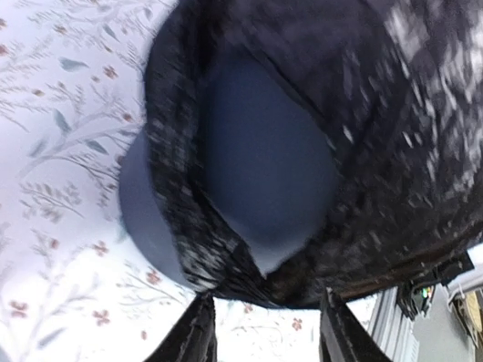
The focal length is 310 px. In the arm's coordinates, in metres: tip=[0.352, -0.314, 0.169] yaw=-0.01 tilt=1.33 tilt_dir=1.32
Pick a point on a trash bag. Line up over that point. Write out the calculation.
Trash bag: pixel (414, 42)
Going straight down, the gripper lands at: (111, 336)
Offset right in the image ≈ -0.010 m, after correcting for the viewing angle (in raw pixels, the point is right of the landing spot)
Offset up in the image ≈ 0.057 m
Image right, in the arm's axes = (cos(yaw), sin(yaw)) = (cos(-0.01), sin(-0.01)) = (1.000, -0.010)
Image up, in the arm's axes = (-sin(yaw), cos(yaw)) = (0.010, 1.000)
Move = offset right × image right + offset up × image up = -0.010 × (1.000, -0.010) + 0.057 × (0.010, 1.000) = (-0.009, 0.057) m
New position = tip + move = (0.352, -0.314) + (-0.009, 0.057) = (0.343, -0.257) m
Distance to move = √((-0.009)² + 0.057²) = 0.058 m
Lined up to begin with (within 0.02 m)? 0.058 ≥ 0.02, so no
